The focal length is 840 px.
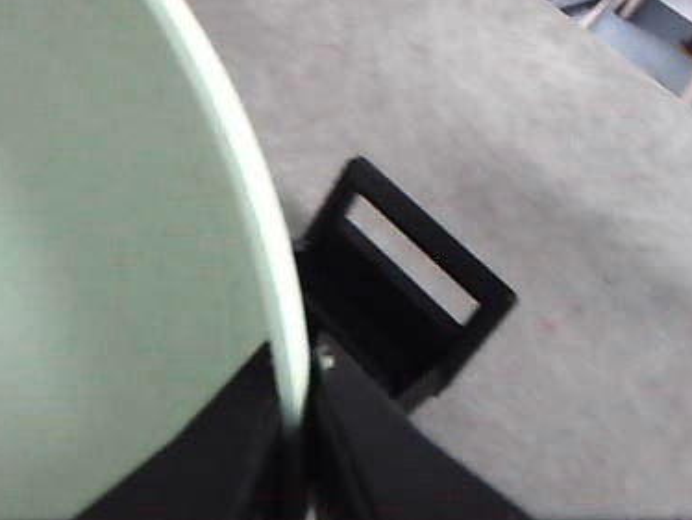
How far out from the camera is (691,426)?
0.56 meters

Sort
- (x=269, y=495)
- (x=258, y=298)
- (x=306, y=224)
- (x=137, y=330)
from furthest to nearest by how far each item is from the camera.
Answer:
(x=306, y=224)
(x=137, y=330)
(x=258, y=298)
(x=269, y=495)

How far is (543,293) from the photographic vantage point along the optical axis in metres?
0.59

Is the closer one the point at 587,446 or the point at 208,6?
the point at 587,446

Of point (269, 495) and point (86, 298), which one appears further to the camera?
point (86, 298)

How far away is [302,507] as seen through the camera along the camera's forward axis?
4.69 inches

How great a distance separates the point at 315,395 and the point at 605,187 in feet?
2.16

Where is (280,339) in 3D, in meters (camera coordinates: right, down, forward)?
(-0.009, 0.010, 0.110)

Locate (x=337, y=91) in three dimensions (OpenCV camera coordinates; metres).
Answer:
(-0.006, -0.135, 0.664)

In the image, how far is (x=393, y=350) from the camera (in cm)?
47.2

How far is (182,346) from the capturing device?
15.8 cm

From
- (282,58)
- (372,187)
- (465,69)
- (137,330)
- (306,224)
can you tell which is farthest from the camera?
(465,69)

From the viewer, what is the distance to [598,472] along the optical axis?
498 millimetres

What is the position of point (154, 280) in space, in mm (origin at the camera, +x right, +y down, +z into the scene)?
(-36, 4, 159)

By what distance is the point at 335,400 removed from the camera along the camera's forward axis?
4.22 inches

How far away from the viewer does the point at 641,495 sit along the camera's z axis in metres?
0.50

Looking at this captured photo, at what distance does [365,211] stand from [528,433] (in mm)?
178

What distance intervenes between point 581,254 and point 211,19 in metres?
0.34

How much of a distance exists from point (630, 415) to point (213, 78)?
0.49 metres

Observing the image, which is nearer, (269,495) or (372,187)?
(269,495)

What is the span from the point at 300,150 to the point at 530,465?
0.843 ft

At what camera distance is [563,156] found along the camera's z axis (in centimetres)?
73.5

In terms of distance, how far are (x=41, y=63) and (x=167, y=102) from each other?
0.04m
